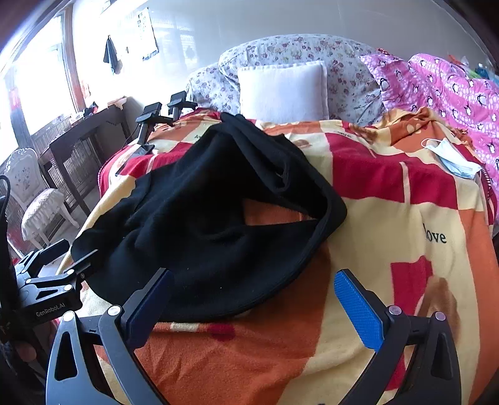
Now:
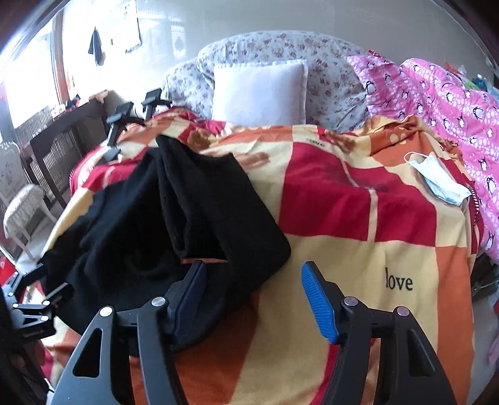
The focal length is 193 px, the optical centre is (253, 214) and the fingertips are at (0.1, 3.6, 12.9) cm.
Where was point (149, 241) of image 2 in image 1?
[213, 208]
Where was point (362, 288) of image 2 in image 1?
[407, 240]
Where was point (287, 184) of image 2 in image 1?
[336, 157]
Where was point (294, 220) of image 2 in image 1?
[345, 185]
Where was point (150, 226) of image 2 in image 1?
[214, 194]
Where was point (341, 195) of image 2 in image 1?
[380, 165]
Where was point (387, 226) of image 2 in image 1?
[418, 191]
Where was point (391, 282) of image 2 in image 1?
[428, 235]
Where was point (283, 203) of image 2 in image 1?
[335, 172]
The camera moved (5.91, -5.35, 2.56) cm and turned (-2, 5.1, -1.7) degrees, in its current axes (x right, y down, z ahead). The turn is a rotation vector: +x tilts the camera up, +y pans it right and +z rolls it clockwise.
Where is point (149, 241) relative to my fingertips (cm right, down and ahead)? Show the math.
Same point in image 1: (213, 208)
Lens distortion: too large to triangulate
Depth ≈ 22.4 cm
Right of the camera ≈ -13.5 cm
Down from the camera ≈ 3.5 cm
Offset = (right, down, depth) - fingertips = (-13.5, 3.5, 22.4) - (0.1, 3.6, 12.9) = (-13.6, -0.1, 9.5) cm
Between the fingers? no
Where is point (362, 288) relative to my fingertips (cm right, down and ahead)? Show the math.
Same point in image 1: (407, 240)
Lens distortion: too large to triangulate
Depth ≈ 18.4 cm
Right of the camera ≈ 12.7 cm
Down from the camera ≈ 8.5 cm
Offset = (right, down, depth) - fingertips = (12.7, 8.5, 18.4) - (0.1, 3.6, 12.9) = (12.6, 4.9, 5.5) cm
Between the fingers? no
